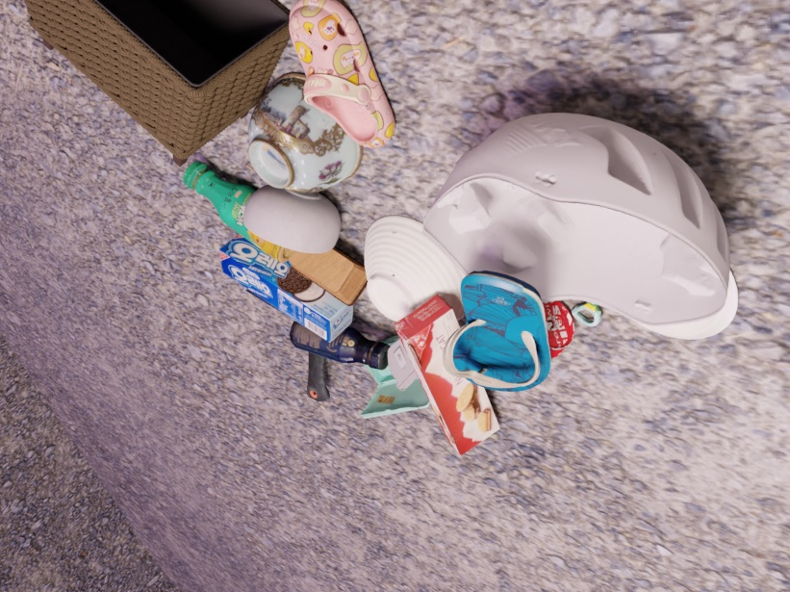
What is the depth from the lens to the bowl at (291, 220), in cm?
120.2
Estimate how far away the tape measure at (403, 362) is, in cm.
125.9
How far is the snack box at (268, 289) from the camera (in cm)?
133.5
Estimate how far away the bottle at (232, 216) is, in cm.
133.5
